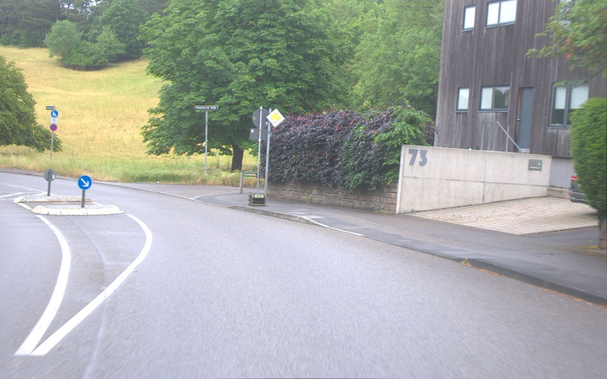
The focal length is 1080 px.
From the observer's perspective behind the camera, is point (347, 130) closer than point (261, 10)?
Yes

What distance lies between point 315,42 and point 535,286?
47452 mm

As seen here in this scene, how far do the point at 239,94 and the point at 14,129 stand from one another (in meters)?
27.3

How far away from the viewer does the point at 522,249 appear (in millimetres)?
19433

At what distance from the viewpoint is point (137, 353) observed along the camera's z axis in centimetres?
907

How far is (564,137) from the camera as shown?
3241 cm

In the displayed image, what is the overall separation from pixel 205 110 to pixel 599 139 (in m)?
38.7

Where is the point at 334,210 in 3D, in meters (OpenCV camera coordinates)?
(0.93, 0.70, 30.50)

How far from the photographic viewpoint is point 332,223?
86.8ft

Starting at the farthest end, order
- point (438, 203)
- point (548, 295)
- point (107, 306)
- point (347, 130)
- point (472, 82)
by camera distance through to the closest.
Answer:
point (472, 82)
point (347, 130)
point (438, 203)
point (548, 295)
point (107, 306)

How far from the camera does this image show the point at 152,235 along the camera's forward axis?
23.1 m

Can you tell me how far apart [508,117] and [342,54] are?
73.7 feet

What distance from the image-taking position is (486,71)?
121 ft

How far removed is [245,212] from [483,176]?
7163mm

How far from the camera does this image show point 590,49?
50.6ft

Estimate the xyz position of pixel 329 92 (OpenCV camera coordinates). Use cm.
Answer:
(149, -487, 5707)

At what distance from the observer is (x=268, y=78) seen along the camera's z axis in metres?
55.7

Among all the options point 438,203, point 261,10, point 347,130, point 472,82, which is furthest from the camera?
point 261,10

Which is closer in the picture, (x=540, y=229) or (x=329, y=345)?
(x=329, y=345)

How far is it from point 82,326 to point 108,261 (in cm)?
720

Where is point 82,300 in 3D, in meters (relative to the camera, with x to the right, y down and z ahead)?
(-2.52, 1.32, 12.48)

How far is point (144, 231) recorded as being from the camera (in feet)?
78.7
